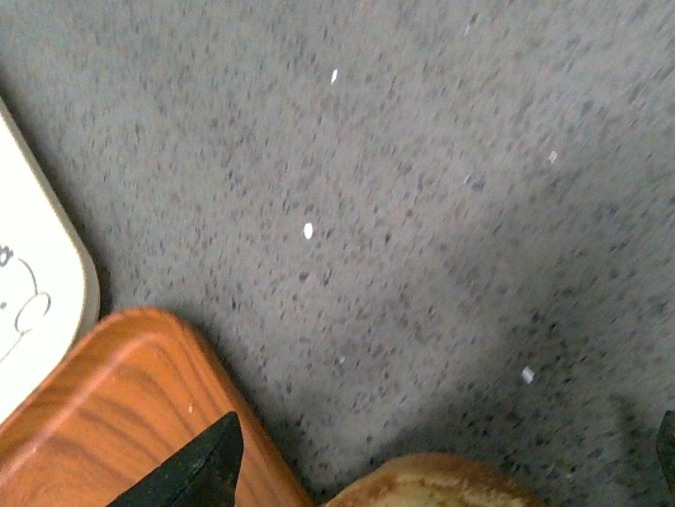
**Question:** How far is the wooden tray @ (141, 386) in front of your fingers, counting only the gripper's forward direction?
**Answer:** Around 62 mm to go.

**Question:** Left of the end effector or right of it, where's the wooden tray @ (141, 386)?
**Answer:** The answer is left.

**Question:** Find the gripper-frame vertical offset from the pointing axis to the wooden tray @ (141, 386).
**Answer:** Move the gripper 40 mm down.

